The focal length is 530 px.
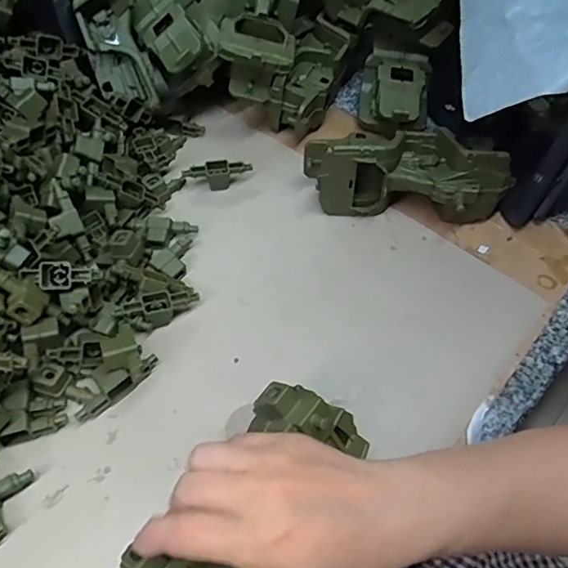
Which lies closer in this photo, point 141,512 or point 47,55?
point 141,512

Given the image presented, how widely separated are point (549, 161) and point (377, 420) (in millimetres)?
287

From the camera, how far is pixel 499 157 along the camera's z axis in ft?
1.509

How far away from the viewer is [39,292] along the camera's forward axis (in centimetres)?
39.5

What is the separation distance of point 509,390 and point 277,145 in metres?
0.343

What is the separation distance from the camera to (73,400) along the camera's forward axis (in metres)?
0.399

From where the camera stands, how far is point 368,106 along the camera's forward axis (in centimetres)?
58.8

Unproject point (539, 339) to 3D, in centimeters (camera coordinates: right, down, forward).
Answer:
(22.0, 4.7, 45.4)

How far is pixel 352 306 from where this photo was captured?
45.9 cm

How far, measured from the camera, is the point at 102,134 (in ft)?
1.646

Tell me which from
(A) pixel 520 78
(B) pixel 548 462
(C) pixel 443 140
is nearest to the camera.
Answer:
(B) pixel 548 462

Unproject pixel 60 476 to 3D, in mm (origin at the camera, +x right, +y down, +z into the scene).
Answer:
(-152, 130, 370)

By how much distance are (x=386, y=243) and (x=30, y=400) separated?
0.324 metres

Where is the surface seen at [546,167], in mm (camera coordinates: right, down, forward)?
(242, -108, 484)

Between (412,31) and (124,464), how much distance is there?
0.493 metres

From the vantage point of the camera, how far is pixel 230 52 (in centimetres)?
51.2

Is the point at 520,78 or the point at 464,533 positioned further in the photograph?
the point at 520,78

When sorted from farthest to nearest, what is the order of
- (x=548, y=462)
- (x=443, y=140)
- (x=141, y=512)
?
(x=443, y=140), (x=141, y=512), (x=548, y=462)

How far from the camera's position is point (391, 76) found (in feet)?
1.841

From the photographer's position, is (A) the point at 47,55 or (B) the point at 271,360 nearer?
(B) the point at 271,360

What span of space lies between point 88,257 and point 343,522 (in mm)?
321

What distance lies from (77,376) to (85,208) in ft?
0.522

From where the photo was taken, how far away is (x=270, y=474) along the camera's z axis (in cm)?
26.2
